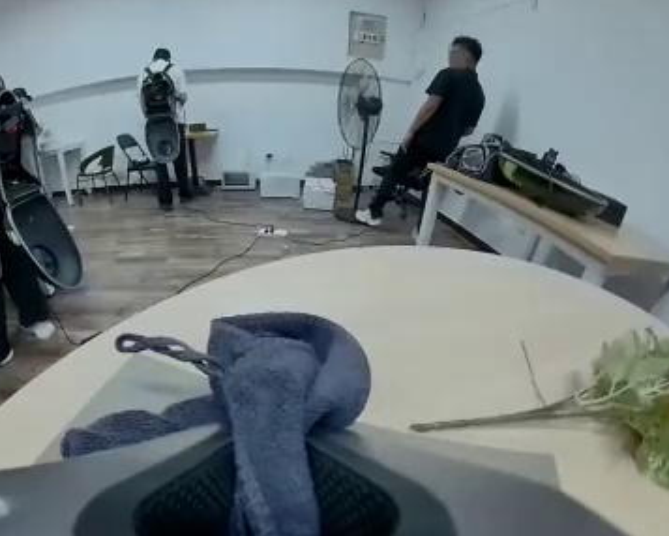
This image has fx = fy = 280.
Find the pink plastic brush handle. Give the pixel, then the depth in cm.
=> I can't see the pink plastic brush handle here.
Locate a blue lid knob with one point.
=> I can't find the blue lid knob in this picture.
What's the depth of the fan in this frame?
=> 249 cm
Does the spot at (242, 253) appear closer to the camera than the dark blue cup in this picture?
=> I can't answer that: there isn't a dark blue cup in the photo.
